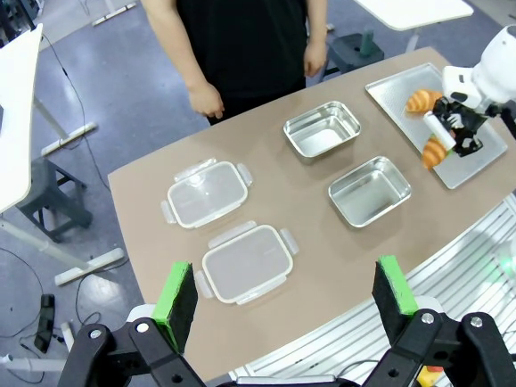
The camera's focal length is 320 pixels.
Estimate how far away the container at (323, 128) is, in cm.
87.1
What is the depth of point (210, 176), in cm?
81.0
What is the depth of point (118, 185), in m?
0.800
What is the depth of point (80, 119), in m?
2.064
